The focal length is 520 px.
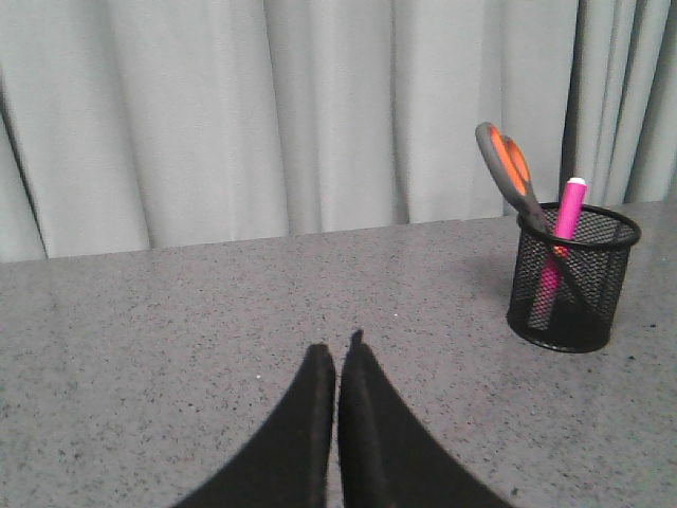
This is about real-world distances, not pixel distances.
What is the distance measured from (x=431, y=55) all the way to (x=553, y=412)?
1.296 ft

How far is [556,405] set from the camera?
36.2 centimetres

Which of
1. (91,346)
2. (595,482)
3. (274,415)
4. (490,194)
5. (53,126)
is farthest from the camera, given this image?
(490,194)

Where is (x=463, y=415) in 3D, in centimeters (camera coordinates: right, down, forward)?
(8.4, 12.3, 35.4)

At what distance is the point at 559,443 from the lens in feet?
1.085

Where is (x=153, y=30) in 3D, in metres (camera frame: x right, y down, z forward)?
(-0.188, -0.205, 0.533)

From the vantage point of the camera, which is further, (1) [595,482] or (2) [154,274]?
(2) [154,274]

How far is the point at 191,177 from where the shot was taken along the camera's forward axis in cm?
59.3

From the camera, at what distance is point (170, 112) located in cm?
56.6

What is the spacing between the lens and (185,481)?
0.307 meters

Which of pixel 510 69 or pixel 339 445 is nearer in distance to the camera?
pixel 339 445

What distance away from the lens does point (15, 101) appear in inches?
19.52

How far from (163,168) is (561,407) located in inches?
18.18

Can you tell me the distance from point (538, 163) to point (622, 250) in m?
0.349

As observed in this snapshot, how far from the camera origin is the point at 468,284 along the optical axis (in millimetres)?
520

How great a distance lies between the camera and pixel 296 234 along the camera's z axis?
25.44 inches

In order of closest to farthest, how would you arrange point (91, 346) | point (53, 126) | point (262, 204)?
point (91, 346)
point (53, 126)
point (262, 204)

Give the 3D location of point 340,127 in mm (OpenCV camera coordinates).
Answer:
(1, -119, 590)

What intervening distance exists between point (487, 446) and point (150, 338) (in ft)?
0.905

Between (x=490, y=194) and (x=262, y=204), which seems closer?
(x=262, y=204)

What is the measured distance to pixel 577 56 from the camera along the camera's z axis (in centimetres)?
65.9

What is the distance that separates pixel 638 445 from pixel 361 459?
33.1 centimetres

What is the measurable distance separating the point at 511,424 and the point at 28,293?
44.6 centimetres
